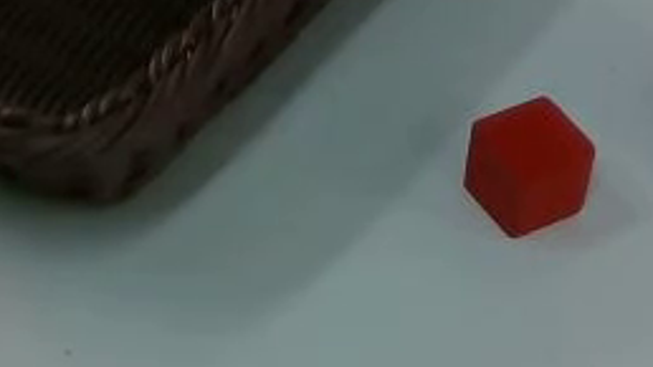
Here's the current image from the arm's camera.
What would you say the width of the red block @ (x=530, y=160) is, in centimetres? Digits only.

4.1

